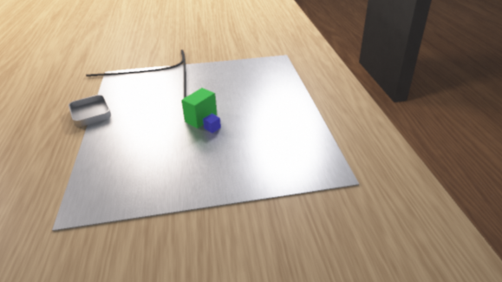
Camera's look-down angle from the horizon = 39°
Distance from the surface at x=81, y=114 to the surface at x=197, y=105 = 227 mm
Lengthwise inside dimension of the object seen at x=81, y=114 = 68 mm
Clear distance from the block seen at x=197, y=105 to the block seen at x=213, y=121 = 8 mm
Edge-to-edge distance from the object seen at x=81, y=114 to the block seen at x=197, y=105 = 137 mm
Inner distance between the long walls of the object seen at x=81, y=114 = 59 mm
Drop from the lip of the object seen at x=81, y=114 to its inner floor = 12 mm
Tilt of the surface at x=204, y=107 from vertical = 0°
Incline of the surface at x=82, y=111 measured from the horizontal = 0°
